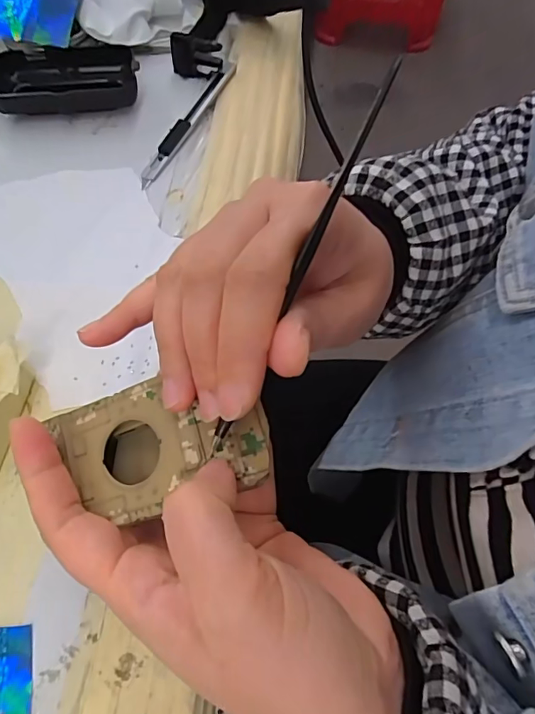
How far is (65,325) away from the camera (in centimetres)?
28.7

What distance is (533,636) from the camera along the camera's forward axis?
0.168 metres

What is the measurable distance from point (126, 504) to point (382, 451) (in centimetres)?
15.5

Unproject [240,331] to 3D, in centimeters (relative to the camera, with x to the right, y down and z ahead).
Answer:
(-0.9, -0.8, 14.5)

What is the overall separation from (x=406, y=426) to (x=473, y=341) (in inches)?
2.23

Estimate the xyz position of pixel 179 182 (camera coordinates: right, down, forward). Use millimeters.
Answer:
(-67, -126, 344)

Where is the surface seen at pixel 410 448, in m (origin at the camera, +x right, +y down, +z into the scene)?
(0.071, 0.048, 0.256)

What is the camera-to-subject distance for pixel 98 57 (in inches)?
14.55

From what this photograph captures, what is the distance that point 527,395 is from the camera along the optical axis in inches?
8.48

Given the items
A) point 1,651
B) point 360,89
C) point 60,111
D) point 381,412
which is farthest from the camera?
point 360,89

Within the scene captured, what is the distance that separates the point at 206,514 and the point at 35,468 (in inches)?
2.88

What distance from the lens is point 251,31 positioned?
433 mm

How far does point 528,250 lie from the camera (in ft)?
0.755

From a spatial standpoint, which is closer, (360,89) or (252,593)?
(252,593)

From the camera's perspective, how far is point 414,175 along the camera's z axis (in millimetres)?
234

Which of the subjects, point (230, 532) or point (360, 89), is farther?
point (360, 89)

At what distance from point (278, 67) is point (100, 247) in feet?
0.735

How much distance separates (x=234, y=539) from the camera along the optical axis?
0.130 meters

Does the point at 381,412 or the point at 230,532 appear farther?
the point at 381,412

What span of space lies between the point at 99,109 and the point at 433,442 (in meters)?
0.338

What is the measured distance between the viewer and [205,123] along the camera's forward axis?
368mm

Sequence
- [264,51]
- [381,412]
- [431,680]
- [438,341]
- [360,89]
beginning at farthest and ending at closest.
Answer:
1. [360,89]
2. [264,51]
3. [381,412]
4. [438,341]
5. [431,680]

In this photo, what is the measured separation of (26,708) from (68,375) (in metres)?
0.165
